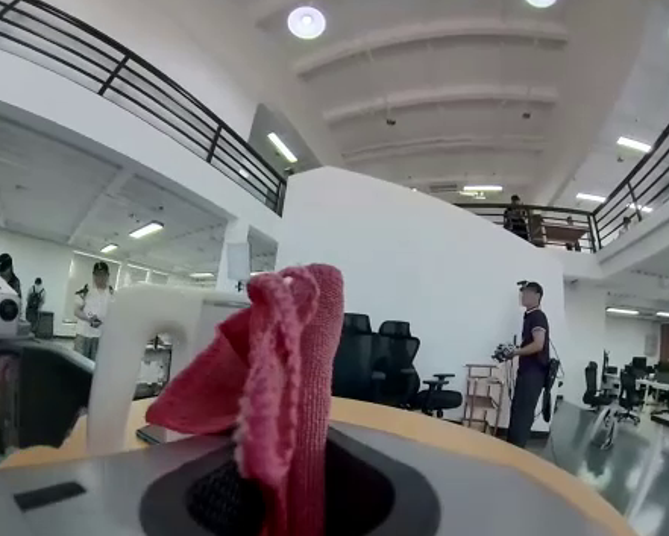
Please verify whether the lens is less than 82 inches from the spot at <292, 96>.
No
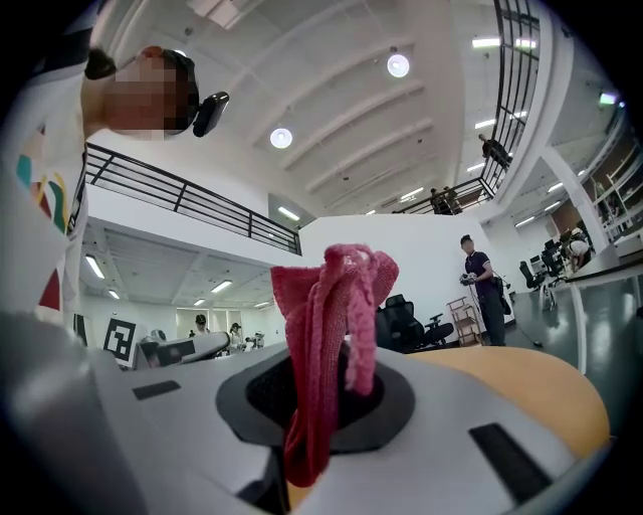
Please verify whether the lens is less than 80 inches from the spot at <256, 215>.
No
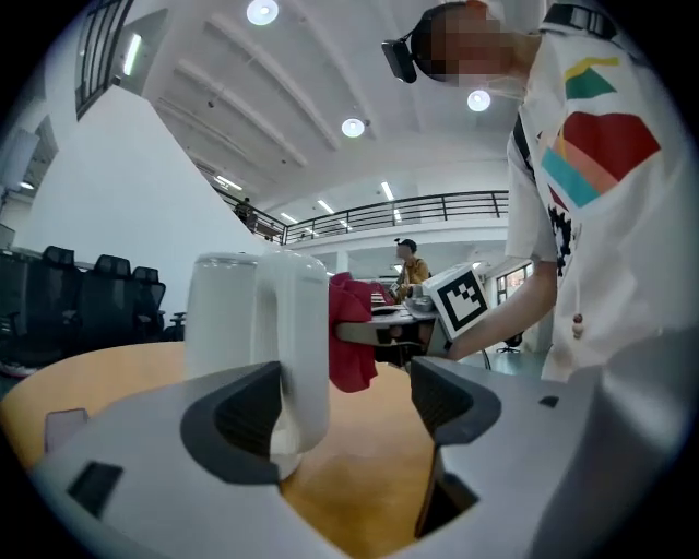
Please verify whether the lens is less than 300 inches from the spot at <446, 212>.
Yes
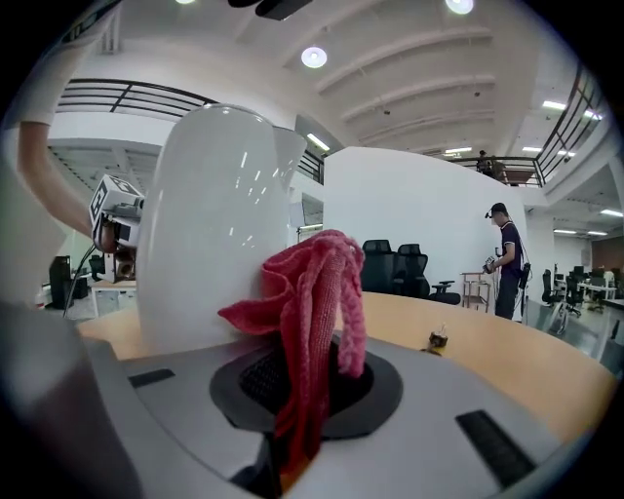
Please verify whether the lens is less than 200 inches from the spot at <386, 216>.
Yes
